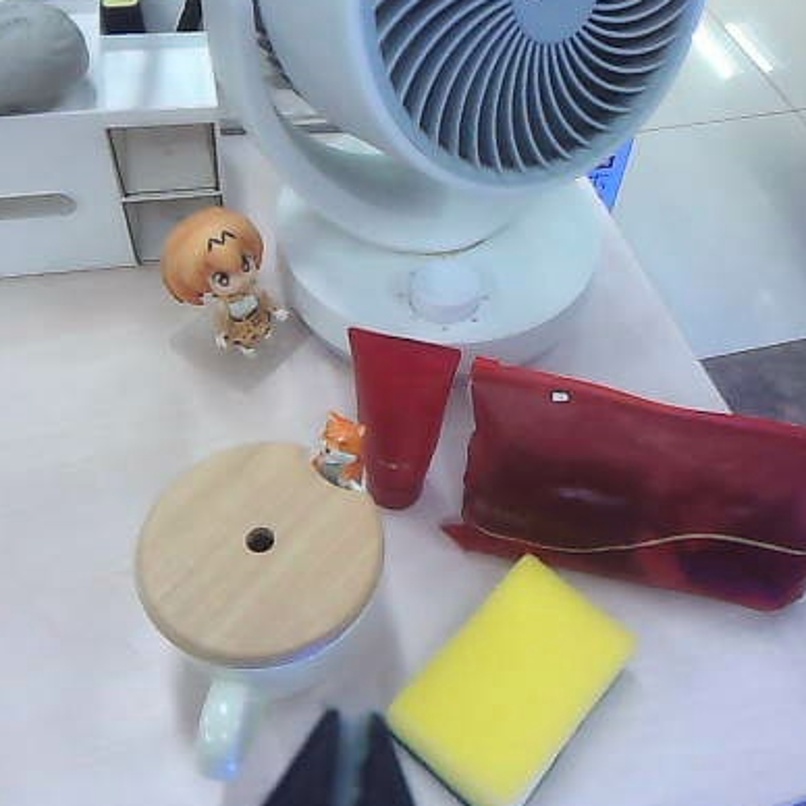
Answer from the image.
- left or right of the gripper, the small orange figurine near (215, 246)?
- Left.
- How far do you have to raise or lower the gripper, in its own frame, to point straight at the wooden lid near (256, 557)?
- 19.4 cm down.
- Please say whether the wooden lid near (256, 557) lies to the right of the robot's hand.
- No.
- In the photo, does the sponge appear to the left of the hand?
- No.
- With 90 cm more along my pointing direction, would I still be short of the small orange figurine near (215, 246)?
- No.
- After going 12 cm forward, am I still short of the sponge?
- Yes.
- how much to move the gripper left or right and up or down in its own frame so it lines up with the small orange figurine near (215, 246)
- 11.6 cm to the left; 11.9 cm down.
